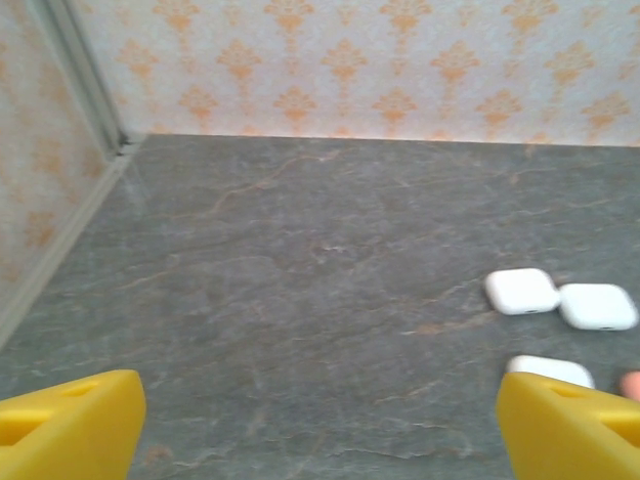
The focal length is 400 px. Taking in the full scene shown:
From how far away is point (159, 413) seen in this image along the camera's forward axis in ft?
1.026

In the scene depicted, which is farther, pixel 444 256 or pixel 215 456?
pixel 444 256

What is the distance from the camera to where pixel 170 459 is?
29.0cm

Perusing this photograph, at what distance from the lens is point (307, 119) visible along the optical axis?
0.594m

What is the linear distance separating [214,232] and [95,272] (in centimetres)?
12.9

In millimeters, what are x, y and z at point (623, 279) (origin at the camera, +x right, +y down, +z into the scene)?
(297, 39, 394)

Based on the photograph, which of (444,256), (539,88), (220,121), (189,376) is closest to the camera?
(189,376)

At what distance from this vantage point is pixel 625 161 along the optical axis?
0.530 meters

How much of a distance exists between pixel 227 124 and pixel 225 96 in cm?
4.4

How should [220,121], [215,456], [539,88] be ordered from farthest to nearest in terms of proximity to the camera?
[220,121] → [539,88] → [215,456]

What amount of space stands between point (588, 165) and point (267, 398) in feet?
1.631

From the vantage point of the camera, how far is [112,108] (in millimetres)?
599

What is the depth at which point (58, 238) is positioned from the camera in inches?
18.52

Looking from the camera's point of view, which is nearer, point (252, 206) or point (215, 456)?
point (215, 456)

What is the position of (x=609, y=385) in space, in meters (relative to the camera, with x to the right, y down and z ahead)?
(0.232, 0.116, 0.321)

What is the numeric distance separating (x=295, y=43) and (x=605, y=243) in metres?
0.435

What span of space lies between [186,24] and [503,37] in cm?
39.9

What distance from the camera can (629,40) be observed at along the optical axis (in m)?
0.488

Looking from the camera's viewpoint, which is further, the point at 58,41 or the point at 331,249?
the point at 58,41

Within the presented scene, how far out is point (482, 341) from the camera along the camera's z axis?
35.1 cm

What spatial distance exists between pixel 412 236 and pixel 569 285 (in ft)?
0.507

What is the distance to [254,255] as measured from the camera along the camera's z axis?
0.428m

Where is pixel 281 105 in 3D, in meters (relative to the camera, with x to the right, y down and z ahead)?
(-0.056, -0.194, 0.583)
